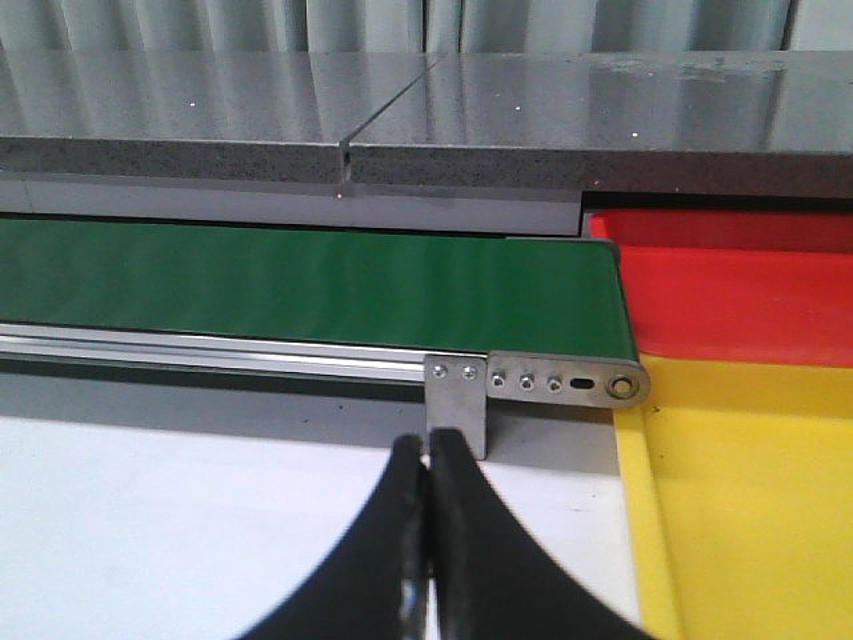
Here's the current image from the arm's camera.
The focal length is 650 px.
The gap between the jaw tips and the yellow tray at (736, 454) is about 305 millimeters.
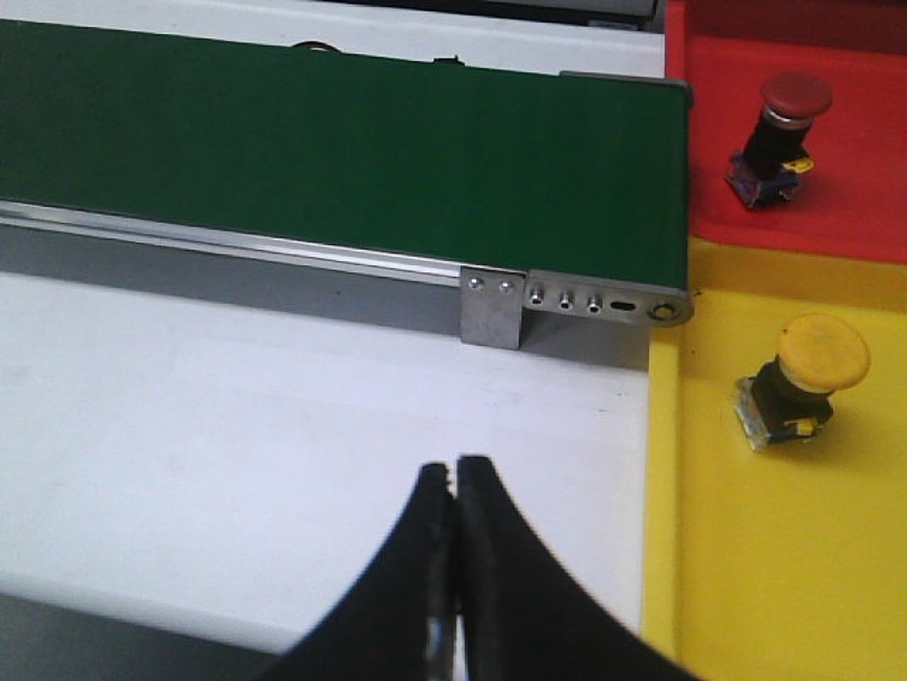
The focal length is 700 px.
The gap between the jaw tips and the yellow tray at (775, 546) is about 274 millimeters.
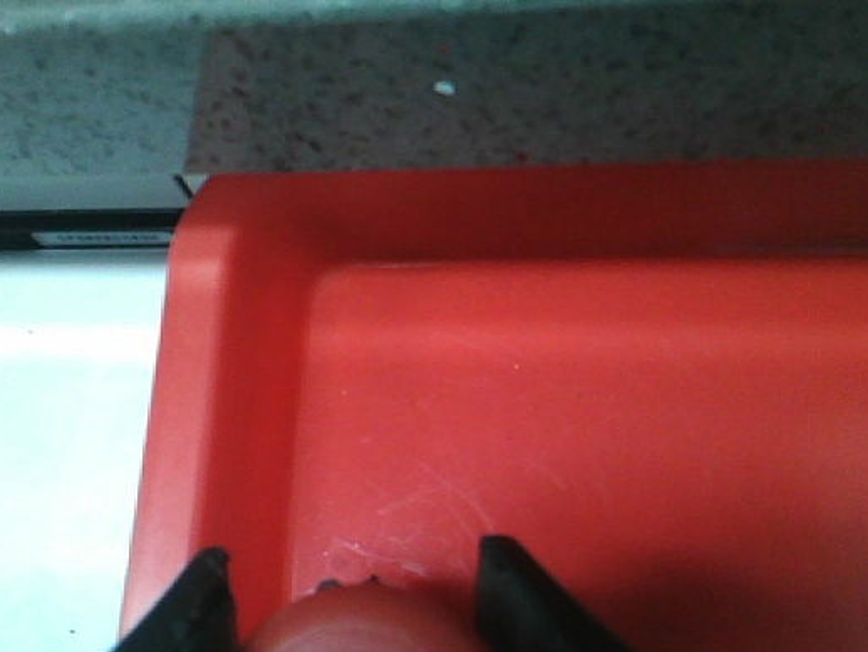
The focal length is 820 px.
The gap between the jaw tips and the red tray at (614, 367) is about 92 millimeters.
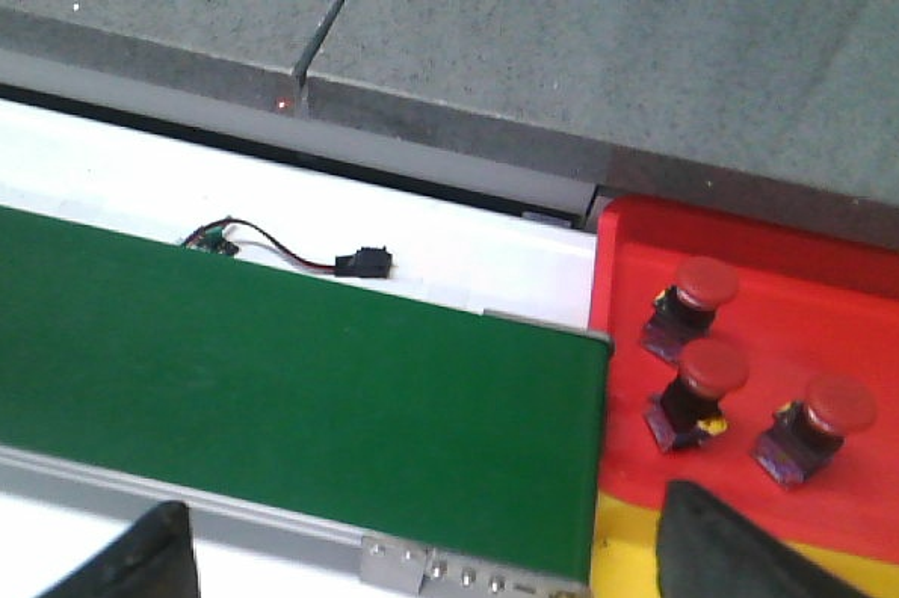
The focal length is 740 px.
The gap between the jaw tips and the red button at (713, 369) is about 341 millimeters.
